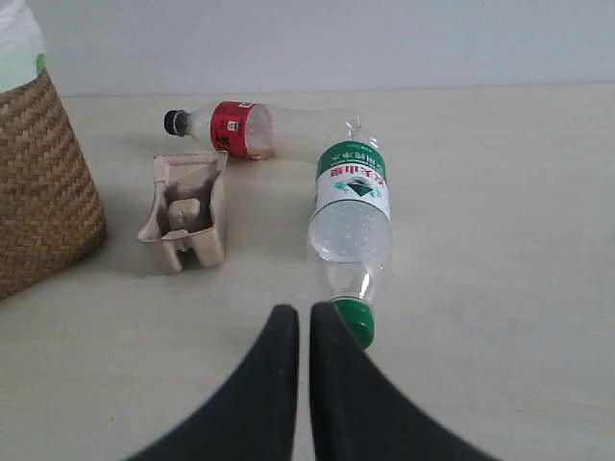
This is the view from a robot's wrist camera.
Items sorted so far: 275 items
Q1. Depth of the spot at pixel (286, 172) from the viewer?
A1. Estimated at 0.516 m.

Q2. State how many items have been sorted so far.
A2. 275 items

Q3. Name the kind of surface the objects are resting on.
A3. a pale, light wood-look tabletop

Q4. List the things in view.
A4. two plastic bottles, a crumpled beige carton-like piece, a brown woven bin, dark gripper jaws

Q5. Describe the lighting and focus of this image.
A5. The scene is evenly lit and mostly in clear focus, with dark gripper jaws at the bottom edge.

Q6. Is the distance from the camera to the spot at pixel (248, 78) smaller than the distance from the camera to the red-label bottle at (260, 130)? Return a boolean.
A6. False

